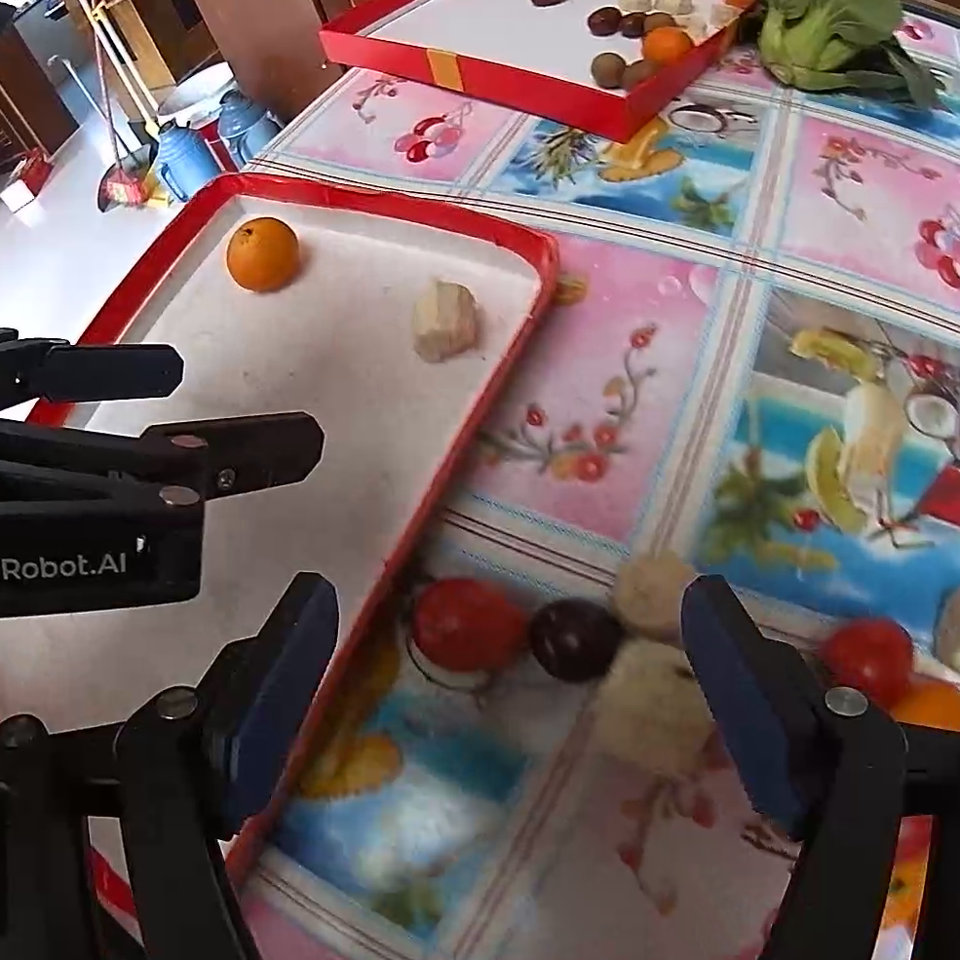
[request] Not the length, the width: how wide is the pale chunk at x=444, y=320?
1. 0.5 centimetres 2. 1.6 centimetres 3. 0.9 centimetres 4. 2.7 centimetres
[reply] 4
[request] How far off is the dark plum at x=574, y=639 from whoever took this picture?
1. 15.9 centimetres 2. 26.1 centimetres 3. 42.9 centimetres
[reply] 1
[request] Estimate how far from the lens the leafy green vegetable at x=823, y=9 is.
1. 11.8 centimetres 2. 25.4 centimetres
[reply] 2
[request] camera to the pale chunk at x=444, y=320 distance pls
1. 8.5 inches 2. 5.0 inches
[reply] 1
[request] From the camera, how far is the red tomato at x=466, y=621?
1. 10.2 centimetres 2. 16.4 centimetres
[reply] 2
